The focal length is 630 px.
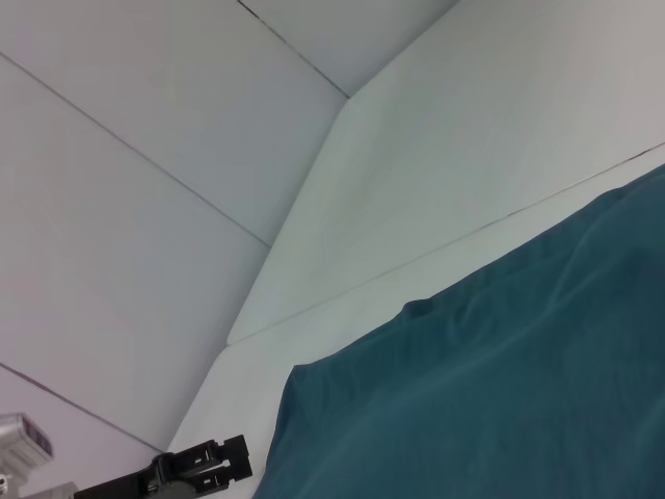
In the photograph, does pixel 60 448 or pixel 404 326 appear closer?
pixel 404 326

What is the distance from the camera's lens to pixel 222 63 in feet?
3.648

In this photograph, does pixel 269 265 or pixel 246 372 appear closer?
pixel 246 372

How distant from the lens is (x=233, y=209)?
108.5 cm

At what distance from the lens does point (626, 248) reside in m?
0.384

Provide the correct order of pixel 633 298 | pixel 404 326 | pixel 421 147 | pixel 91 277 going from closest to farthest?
pixel 633 298
pixel 404 326
pixel 421 147
pixel 91 277

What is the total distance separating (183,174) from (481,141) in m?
0.571

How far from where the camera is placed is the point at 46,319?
876 mm

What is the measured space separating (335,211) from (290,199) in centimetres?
25.3

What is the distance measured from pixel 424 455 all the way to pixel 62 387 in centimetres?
62.2

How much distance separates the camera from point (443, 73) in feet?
2.903

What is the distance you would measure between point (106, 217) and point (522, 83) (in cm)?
63.5

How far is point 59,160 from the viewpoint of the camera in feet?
3.088

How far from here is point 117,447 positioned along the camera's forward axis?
34.88 inches

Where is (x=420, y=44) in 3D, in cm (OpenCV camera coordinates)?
(13.9, -35.5, 108.1)

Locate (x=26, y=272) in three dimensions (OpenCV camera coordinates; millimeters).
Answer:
(-431, 29, 878)

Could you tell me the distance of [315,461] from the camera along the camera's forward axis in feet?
1.744

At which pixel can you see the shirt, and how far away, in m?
[499, 386], 0.403 m
